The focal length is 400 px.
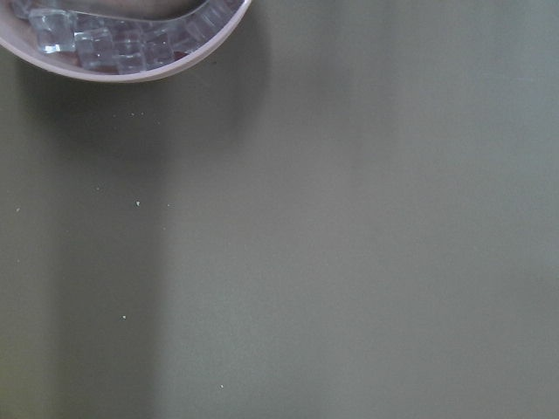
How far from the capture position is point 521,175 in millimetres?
356

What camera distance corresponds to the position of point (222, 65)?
33.2 centimetres

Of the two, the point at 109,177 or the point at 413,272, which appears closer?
the point at 109,177

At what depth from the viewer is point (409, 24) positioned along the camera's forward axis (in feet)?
1.113

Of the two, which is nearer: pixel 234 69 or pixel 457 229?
pixel 234 69

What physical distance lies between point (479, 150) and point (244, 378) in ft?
0.937

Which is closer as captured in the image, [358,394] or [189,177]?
[189,177]

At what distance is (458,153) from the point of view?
1.151ft

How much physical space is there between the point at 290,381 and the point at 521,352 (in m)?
0.213

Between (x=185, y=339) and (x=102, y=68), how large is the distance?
225 mm

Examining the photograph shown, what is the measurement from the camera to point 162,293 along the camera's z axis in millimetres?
344

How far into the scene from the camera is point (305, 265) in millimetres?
350

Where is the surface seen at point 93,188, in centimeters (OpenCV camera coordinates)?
(-15.5, -1.7, 33.3)

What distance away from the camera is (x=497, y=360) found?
1.208 ft

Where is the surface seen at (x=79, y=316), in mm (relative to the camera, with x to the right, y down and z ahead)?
(-170, 91, 340)

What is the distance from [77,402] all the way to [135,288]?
0.113 metres

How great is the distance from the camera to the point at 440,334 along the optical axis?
1.190 feet

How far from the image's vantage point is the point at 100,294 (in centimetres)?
34.0

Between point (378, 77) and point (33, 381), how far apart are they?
15.40 inches

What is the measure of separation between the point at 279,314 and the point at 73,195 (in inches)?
7.86

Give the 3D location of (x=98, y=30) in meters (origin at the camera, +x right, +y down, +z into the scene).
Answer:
(-0.124, -0.121, 0.274)
